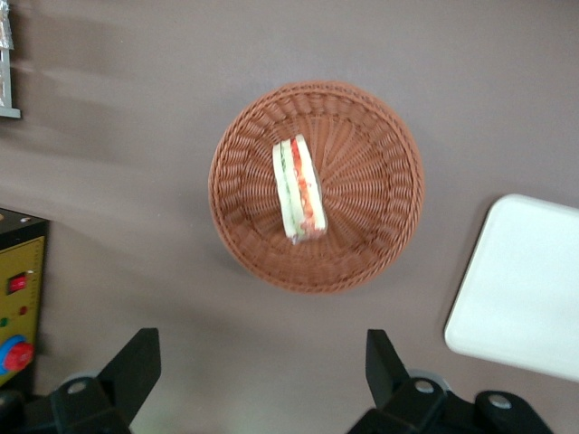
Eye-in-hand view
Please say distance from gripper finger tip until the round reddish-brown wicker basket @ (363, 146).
0.393 m.
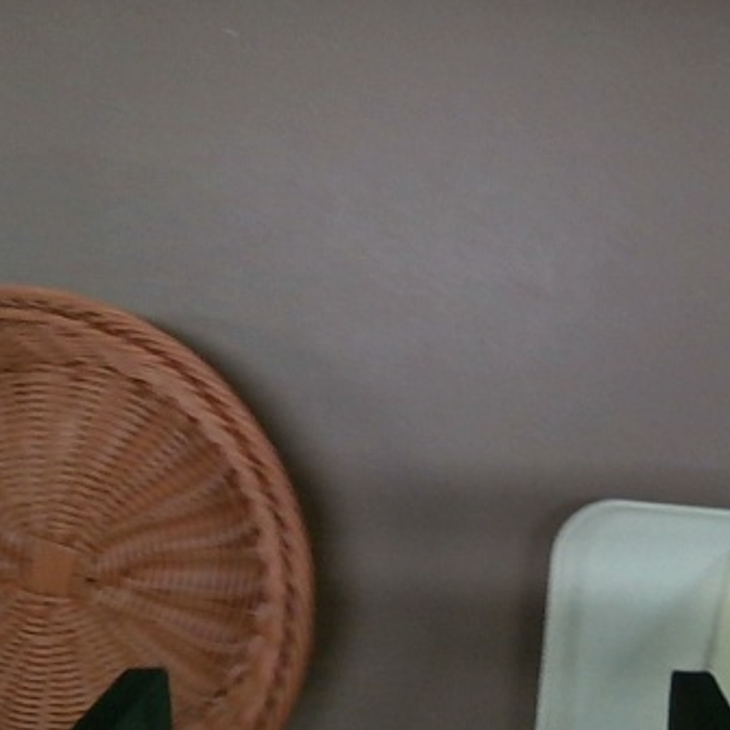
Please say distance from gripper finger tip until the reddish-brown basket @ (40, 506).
0.363 m.
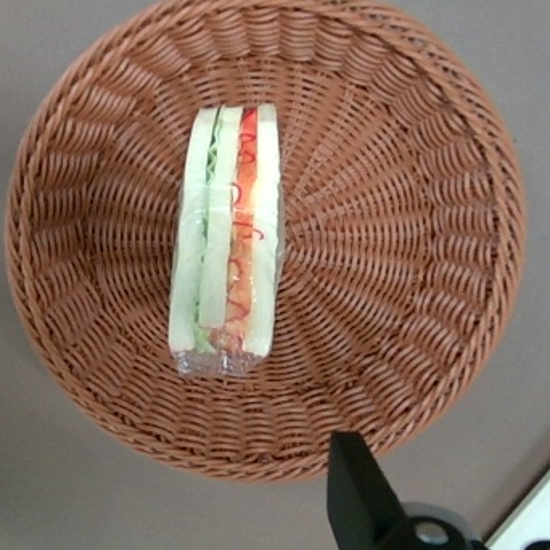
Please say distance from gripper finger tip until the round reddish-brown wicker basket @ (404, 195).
0.273 m.
